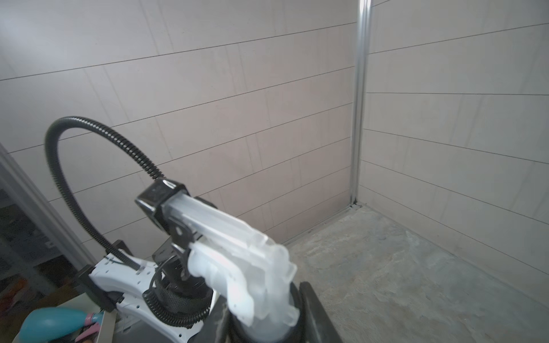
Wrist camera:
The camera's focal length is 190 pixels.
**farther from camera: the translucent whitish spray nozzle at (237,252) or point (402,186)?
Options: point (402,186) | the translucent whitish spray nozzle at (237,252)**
point (402,186)

